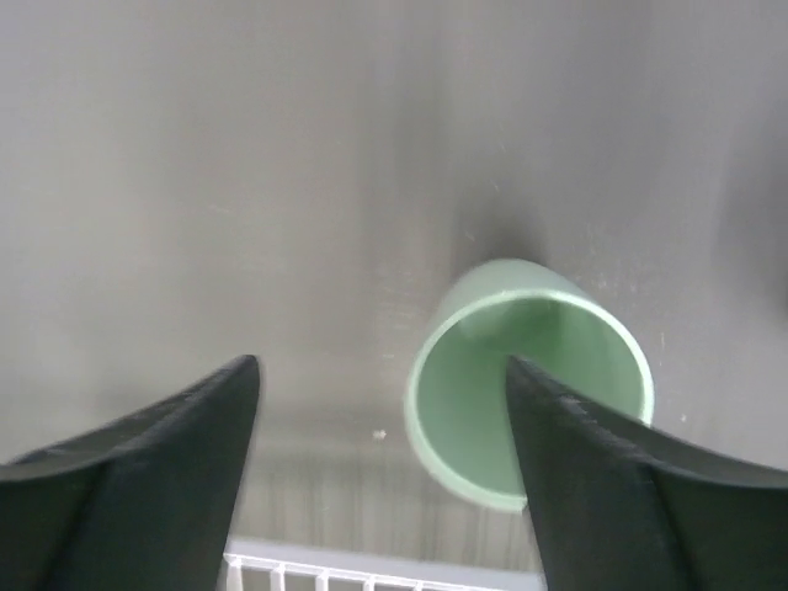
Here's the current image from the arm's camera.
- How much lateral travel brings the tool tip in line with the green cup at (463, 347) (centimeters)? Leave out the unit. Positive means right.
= +4.1
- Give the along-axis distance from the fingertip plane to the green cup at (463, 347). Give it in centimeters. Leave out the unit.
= 6.4
